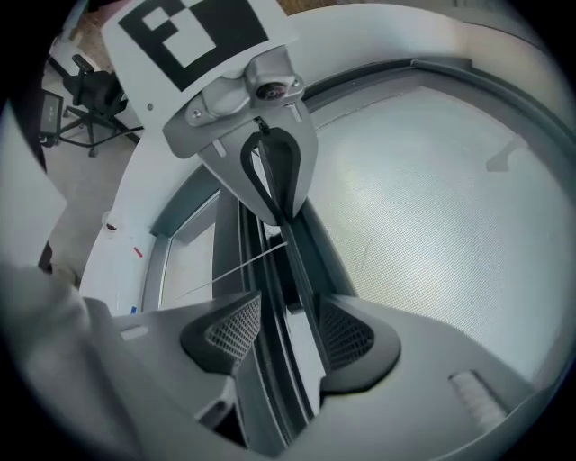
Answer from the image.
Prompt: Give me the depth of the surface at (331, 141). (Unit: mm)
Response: 294 mm.

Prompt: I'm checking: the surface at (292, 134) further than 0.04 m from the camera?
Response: Yes.

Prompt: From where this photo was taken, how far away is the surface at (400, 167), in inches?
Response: 7.3 in.

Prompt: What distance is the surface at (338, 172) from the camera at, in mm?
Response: 242 mm.

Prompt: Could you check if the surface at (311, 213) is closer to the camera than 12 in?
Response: Yes.

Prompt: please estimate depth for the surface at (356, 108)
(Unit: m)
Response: 0.318 m.

